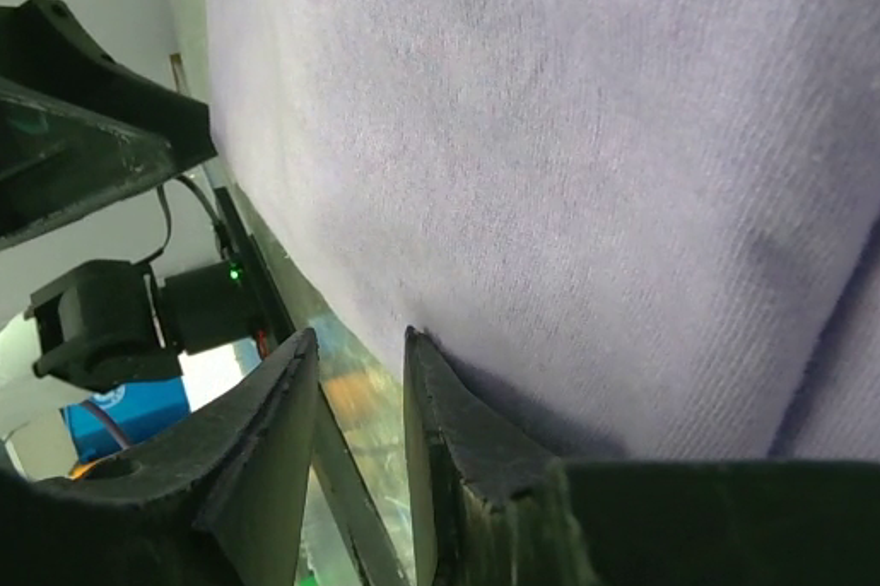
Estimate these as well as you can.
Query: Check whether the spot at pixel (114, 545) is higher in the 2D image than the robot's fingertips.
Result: no
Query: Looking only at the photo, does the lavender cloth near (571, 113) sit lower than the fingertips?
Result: no
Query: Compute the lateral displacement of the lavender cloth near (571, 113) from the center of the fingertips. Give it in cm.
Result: 2.7 cm to the right
